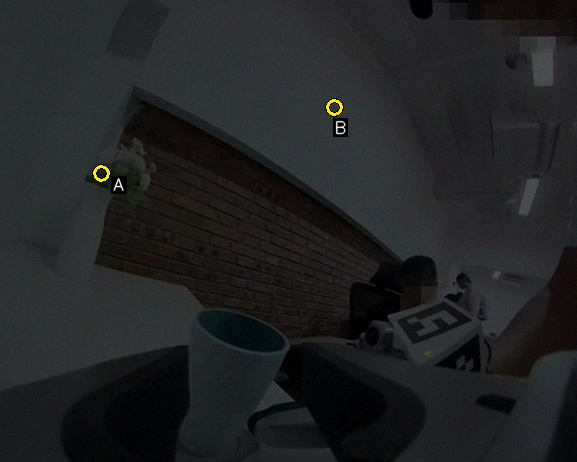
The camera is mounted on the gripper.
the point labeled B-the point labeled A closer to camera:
the point labeled A
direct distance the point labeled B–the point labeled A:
1.36 meters
